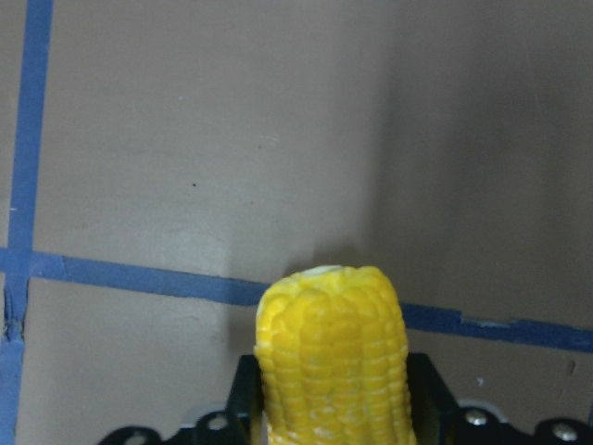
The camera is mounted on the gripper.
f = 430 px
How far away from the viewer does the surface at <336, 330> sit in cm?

12

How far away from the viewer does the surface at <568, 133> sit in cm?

16

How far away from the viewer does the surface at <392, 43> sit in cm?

16

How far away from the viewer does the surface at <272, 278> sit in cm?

17

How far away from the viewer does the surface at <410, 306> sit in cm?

17

